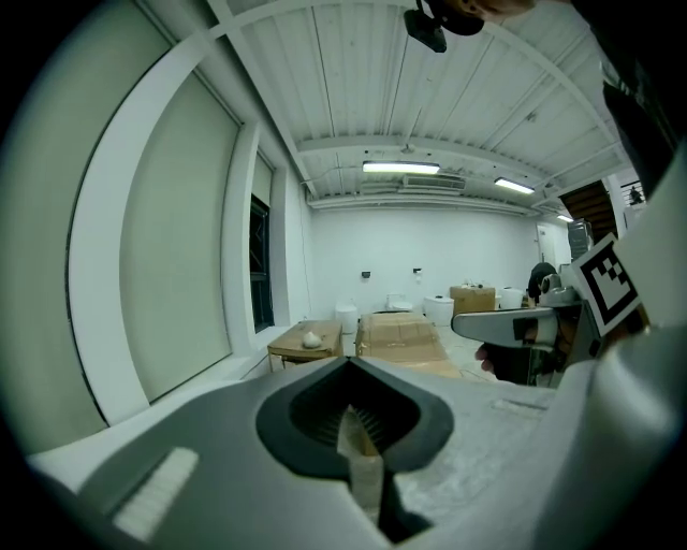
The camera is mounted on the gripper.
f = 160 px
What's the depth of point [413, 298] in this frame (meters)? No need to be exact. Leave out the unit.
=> 3.0
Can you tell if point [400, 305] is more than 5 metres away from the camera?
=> Nope.
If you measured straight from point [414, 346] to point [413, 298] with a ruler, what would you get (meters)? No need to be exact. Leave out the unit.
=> 2.2
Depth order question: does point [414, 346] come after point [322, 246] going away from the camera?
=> Nope.
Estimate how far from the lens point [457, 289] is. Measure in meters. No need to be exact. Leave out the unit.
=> 2.7
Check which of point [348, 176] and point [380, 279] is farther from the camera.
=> point [380, 279]
